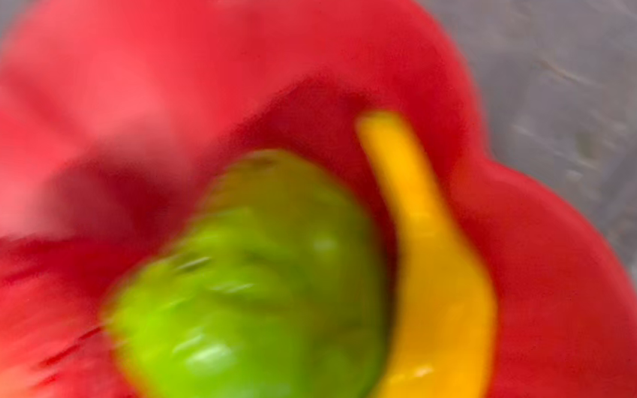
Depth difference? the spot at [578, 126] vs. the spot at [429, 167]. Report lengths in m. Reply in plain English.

Something like 0.023 m.

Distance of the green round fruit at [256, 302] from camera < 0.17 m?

yep

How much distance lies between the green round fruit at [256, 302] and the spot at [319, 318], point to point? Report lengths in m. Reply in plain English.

Looks like 0.015 m.

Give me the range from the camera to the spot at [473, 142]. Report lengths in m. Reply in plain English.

The spot at [473, 142] sits about 0.119 m away.

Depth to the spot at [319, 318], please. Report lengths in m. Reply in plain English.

Roughly 0.120 m.

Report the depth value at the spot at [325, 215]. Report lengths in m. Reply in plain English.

Around 0.125 m.

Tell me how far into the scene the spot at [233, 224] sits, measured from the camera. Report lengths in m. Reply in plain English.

Its depth is about 0.120 m.

